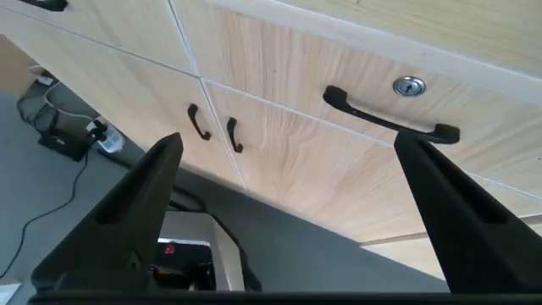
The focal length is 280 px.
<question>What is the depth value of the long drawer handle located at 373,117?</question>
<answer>10.5 inches.</answer>
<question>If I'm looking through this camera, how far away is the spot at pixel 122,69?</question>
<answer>16.6 inches.</answer>
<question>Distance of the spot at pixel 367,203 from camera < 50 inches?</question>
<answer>Yes.</answer>
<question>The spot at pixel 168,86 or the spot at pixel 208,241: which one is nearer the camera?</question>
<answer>The spot at pixel 168,86.</answer>
